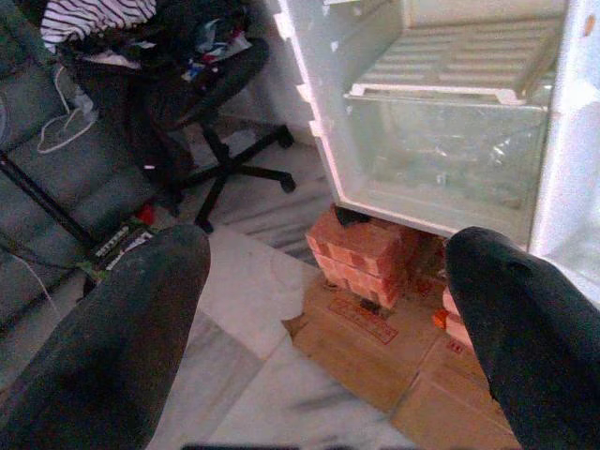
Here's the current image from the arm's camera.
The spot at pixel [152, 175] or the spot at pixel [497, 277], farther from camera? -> spot at pixel [152, 175]
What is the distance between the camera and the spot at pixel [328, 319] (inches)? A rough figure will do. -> 37
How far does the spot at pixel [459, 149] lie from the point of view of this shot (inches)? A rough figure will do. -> 27
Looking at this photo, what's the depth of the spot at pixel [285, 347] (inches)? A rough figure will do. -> 37
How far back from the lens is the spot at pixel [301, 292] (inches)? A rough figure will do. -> 41
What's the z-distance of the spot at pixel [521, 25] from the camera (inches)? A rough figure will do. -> 25
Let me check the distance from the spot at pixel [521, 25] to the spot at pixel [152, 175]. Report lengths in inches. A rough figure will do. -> 35
